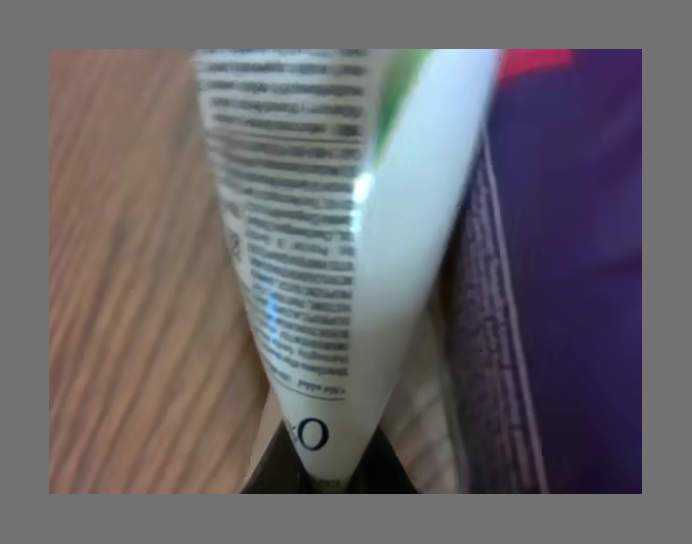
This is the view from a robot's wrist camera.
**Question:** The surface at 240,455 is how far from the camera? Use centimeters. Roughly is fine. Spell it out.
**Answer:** sixteen centimetres

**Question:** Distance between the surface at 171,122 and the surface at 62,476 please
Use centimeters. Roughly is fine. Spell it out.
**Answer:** fifteen centimetres

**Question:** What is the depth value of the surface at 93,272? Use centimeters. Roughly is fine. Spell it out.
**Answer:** fifteen centimetres

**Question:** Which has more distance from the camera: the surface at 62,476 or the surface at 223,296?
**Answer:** the surface at 62,476

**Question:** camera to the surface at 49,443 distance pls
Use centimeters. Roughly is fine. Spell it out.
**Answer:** seventeen centimetres

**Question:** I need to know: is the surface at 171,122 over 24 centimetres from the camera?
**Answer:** no

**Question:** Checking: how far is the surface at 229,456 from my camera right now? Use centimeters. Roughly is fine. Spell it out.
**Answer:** sixteen centimetres

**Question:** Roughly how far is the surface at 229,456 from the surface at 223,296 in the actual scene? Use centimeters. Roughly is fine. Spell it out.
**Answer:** six centimetres

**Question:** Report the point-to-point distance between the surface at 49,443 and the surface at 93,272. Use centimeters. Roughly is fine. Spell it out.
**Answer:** eight centimetres

